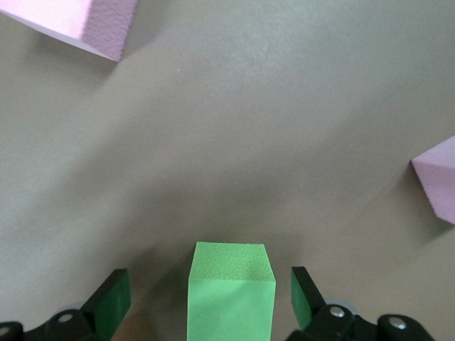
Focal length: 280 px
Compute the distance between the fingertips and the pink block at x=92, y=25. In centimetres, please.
16.3 centimetres
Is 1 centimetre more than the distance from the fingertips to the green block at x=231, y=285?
No
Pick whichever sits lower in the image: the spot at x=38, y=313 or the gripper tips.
The spot at x=38, y=313
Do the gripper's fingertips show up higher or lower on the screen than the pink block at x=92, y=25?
Lower
